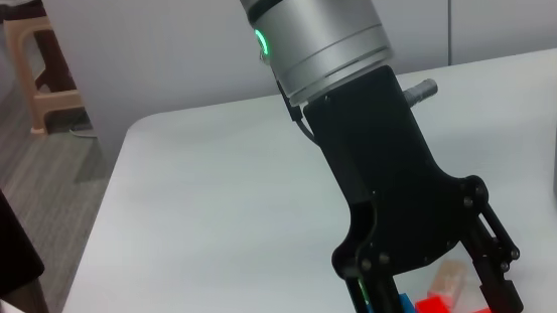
I'm curious how wide the small white block at 448,282 is.
0.02 m
Give the depth of the small white block at 448,282 relative to the camera.
0.38 m
